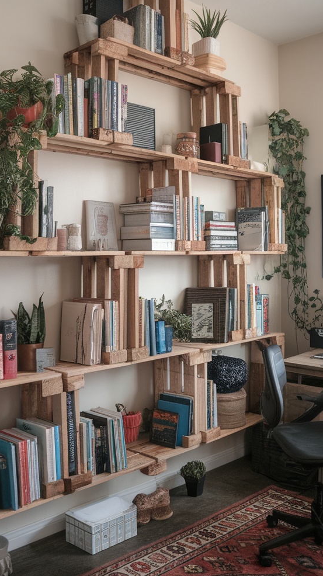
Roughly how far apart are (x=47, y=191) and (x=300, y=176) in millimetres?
2322

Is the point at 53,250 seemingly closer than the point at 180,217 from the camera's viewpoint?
Yes

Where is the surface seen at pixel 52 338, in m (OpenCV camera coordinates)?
(-0.55, 0.26, 2.79)

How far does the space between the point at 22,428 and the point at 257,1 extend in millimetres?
2965

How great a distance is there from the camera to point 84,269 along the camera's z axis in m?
2.89

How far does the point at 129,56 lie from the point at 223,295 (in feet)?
4.81

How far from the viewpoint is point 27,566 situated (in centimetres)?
247

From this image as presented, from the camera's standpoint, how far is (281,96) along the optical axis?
168 inches

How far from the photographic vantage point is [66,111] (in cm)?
253

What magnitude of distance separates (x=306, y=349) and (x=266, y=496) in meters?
1.29

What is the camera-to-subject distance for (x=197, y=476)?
3158 mm

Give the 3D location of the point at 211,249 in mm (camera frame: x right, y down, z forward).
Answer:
(302, -235, 3329)

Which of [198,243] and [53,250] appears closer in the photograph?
[53,250]

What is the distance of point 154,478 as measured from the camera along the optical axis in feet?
10.8

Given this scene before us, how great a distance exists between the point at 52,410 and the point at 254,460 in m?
1.63

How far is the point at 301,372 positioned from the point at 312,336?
0.52 m

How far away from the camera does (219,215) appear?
11.7 ft

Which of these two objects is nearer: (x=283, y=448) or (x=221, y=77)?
(x=283, y=448)

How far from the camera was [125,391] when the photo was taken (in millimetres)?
3165

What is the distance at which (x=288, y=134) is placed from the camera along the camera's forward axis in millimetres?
4064

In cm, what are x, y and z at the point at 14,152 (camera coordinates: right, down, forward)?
(-61, -56, 225)
